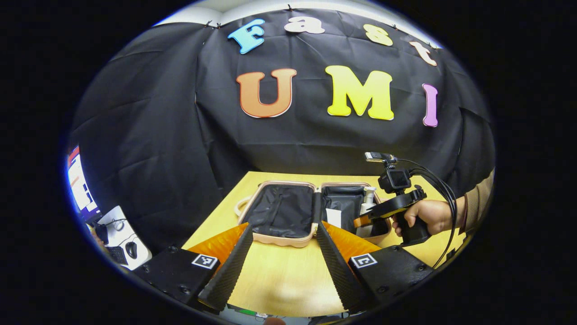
In this picture, how far from the camera is point column 269, row 268, in centimeters? Round it. Digits only.
Answer:
26
Is it the case that point column 342, row 195 is closer to the camera than point column 198, row 240? Answer yes or no.
Answer:
no
Where along the depth axis is point column 224, row 248, counting from the camera, in centimeters? Round it. Digits only.
Answer:
9
Is point column 265, row 87 out past 100 centimeters from the camera? Answer yes or no.
Answer:
no
distance camera point column 265, row 166
(in centimeters) Round it. Digits only.
Answer:
76
How far away does point column 205, row 104 sit from the point where this was shot, in centimeters? Round it. Digits only.
Answer:
60
Estimate how far point column 224, row 248 lies from point column 342, row 195 in the physical scene. (in centimeters) Round it. Digits only.
Answer:
53
